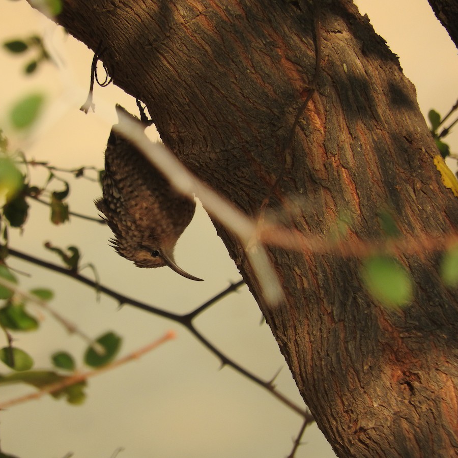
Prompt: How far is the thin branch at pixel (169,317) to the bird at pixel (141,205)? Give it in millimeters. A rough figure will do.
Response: 96

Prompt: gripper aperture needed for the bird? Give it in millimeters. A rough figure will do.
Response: 60

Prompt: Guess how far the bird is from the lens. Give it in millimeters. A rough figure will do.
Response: 606

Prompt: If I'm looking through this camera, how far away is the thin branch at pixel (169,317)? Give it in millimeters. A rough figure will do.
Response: 541

